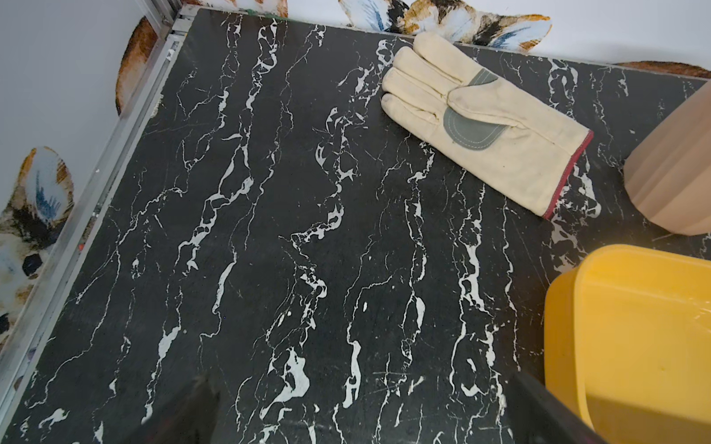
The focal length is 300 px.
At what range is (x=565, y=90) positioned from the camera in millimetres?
378

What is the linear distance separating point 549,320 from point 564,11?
0.366 m

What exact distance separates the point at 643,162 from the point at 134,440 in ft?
1.419

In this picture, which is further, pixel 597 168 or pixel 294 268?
pixel 597 168

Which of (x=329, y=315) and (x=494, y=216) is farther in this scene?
(x=494, y=216)

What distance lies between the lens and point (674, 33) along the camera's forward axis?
0.371 m

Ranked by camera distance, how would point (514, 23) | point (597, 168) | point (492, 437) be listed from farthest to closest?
1. point (514, 23)
2. point (597, 168)
3. point (492, 437)

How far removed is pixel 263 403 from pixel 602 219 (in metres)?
0.388

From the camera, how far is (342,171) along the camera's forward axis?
34.0cm

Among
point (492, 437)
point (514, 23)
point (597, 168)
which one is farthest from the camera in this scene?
point (514, 23)

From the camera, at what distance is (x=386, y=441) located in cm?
25.5

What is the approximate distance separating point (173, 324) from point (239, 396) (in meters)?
0.090

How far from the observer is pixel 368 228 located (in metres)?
0.317

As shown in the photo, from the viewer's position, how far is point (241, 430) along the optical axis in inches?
10.17

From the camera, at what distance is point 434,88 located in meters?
0.363

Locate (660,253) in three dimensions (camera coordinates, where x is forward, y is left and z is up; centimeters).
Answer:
(23.9, -25.4, -2.5)

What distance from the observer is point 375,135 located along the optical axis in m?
0.355

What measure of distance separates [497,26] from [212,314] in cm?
48.7

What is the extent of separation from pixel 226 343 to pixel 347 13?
0.429 metres

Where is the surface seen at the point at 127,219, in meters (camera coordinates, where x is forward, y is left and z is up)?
(0.321, 0.240, 0.003)

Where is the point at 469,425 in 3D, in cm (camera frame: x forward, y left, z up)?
(25.8, -10.0, -16.7)

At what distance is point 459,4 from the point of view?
0.389 meters

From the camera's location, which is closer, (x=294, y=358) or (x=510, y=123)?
(x=294, y=358)
